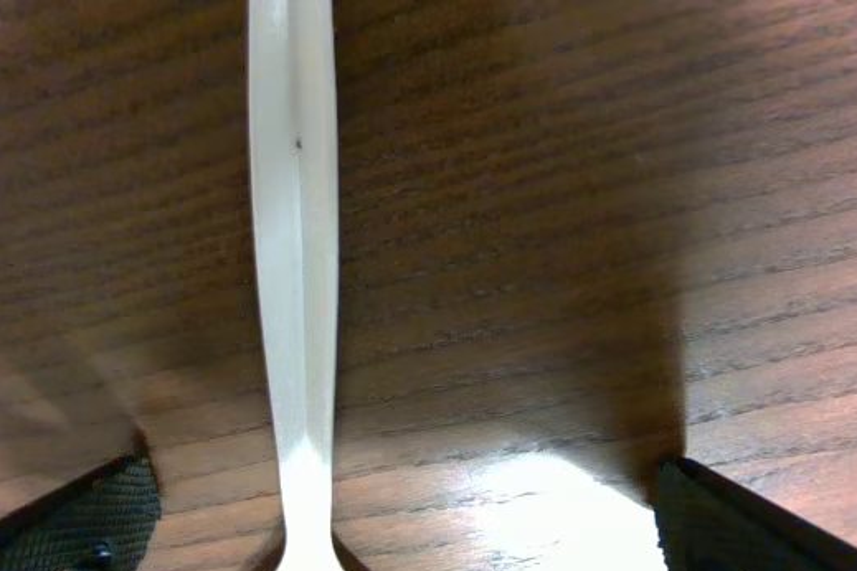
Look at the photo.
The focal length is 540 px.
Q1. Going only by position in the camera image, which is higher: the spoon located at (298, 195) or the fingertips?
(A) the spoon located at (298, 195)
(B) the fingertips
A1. A

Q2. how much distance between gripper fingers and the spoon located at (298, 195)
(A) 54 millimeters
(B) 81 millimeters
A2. A

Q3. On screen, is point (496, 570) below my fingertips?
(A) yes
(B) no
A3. A

